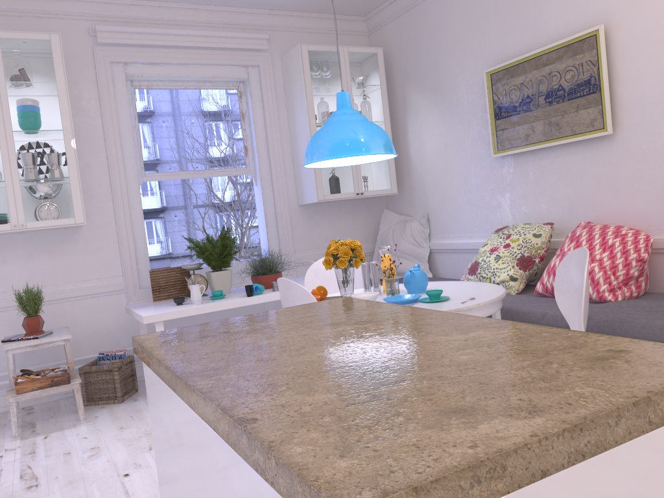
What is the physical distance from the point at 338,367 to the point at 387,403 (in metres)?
0.22

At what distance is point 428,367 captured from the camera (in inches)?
36.4

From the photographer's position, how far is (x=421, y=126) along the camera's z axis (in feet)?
16.3

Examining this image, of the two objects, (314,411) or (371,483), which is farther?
(314,411)

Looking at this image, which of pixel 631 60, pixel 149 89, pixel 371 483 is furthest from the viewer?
pixel 149 89

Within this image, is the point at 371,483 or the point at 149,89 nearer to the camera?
the point at 371,483

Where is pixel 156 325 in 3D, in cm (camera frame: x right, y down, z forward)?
(-111, 48, 363)

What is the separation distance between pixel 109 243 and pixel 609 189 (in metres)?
3.53

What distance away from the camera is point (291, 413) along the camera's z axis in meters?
0.78

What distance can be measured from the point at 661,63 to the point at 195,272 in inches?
140

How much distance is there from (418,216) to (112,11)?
300 cm

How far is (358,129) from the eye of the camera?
10.4ft

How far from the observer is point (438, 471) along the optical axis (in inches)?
22.0

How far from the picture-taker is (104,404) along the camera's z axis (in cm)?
392

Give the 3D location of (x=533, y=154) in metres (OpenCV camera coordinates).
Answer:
(1.38, -0.65, 3.93)

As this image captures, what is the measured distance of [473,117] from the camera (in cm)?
441

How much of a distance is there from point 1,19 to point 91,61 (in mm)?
627

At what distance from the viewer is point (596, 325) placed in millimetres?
2773

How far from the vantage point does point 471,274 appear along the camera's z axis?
3906mm

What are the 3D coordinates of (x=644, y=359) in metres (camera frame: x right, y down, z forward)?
(0.45, 0.16, 0.84)

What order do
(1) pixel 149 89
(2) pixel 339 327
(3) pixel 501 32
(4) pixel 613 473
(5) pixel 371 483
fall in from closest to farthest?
1. (5) pixel 371 483
2. (4) pixel 613 473
3. (2) pixel 339 327
4. (3) pixel 501 32
5. (1) pixel 149 89

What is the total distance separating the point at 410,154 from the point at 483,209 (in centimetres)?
103
